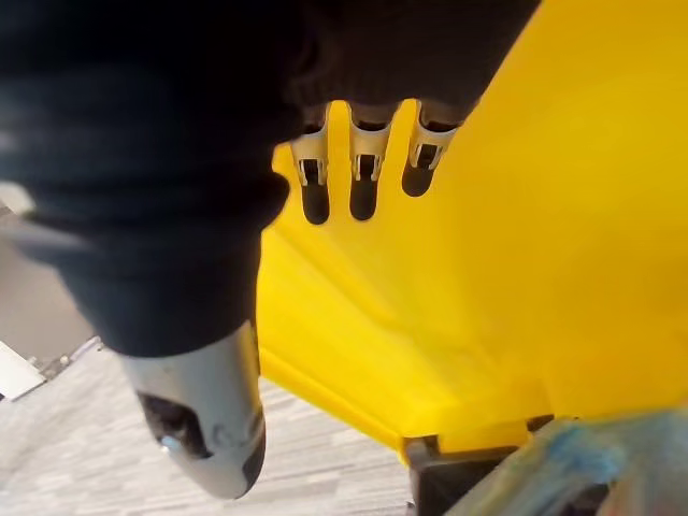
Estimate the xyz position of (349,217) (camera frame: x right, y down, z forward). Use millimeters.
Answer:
(8, -28, 184)

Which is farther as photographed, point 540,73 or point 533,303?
point 533,303

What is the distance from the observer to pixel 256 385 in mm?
77

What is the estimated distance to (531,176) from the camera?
0.571 ft

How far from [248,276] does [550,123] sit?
16.9 cm

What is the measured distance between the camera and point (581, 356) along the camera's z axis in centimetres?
21.6

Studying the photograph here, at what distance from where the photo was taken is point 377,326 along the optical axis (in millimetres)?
216

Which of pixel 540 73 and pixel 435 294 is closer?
pixel 540 73

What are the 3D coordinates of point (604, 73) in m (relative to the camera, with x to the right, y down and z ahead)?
(0.118, -0.085, 0.142)

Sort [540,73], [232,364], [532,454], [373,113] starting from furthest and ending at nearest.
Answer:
[532,454], [540,73], [373,113], [232,364]

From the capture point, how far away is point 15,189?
4.4 cm

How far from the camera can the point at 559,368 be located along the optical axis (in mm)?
223

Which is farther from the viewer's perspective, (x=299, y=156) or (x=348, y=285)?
(x=348, y=285)

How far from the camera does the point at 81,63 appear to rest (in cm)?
3.5

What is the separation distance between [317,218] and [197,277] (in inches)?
3.83

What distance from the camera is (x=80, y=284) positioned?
0.05 metres

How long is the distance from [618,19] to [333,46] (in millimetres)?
150

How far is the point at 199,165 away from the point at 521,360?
0.25m

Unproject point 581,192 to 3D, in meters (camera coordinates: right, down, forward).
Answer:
(0.131, -0.040, 0.175)

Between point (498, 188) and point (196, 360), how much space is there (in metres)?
0.17

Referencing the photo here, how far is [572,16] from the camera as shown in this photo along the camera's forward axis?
0.13 metres

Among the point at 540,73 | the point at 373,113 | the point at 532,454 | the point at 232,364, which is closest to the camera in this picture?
the point at 232,364

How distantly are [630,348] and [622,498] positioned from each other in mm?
87
